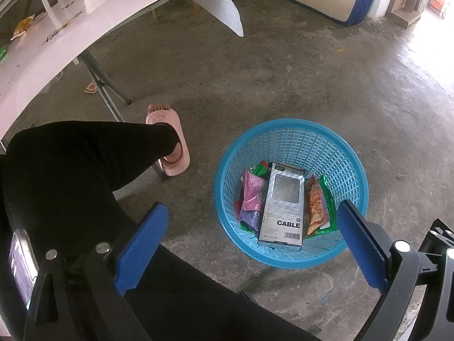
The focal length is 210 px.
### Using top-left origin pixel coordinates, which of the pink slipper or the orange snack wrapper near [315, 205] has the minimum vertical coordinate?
the pink slipper

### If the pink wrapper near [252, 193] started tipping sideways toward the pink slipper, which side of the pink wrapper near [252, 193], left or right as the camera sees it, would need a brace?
left

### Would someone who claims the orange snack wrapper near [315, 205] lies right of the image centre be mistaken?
no

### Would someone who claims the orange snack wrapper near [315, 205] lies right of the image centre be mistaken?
no

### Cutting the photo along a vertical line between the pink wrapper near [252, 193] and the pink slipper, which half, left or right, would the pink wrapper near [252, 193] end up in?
right

